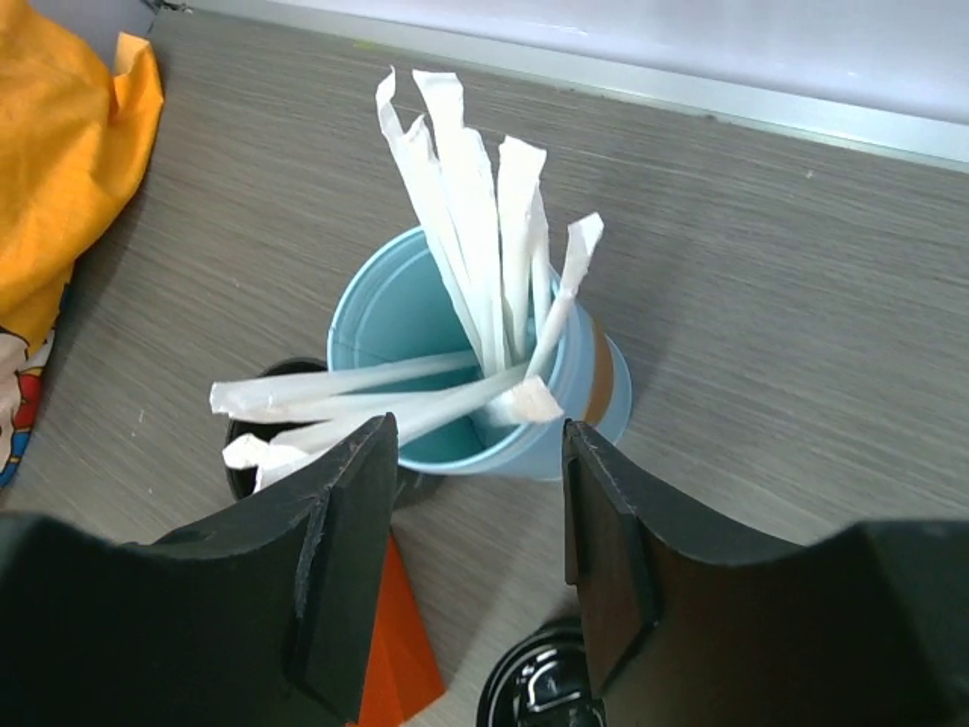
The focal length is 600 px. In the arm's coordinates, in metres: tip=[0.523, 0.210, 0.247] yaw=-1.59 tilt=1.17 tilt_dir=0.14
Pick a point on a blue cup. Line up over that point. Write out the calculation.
Blue cup: pixel (395, 314)
Going straight down, the gripper lands at: (620, 487)
Error right in the image ≈ -0.081 m
Error up in the image ≈ 0.075 m
Image right, in the arm's axes = (cos(yaw), sin(yaw)) = (cos(-1.59), sin(-1.59)) = (-0.019, -1.000)
Image up, in the arm's axes = (-sin(yaw), cos(yaw)) = (1.000, -0.019)
Move = error right × image right + error up × image up = -0.081 × (-0.019, -1.000) + 0.075 × (1.000, -0.019) = (0.077, 0.080) m
New position = tip + move = (0.523, 0.210) + (0.077, 0.080) = (0.600, 0.290) m
Distance to move = √(0.077² + 0.080²) = 0.111 m
Lined up to begin with (within 0.02 m)? 0.111 ≥ 0.02, so no
